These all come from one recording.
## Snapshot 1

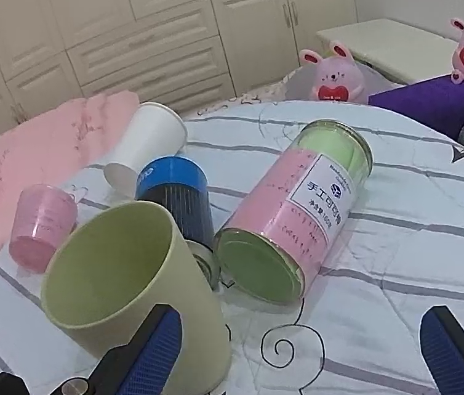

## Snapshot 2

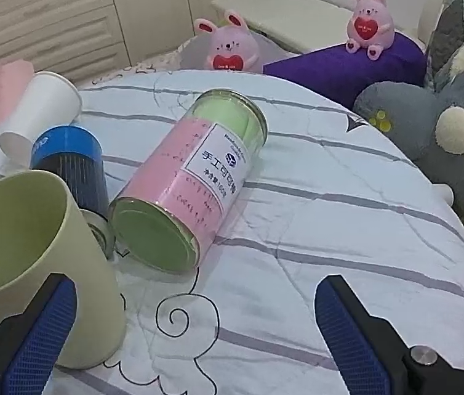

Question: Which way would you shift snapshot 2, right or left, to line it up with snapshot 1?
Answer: right

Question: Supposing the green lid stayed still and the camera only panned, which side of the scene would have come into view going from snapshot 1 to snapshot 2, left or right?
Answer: right

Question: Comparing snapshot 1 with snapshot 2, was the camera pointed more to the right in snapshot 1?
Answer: no

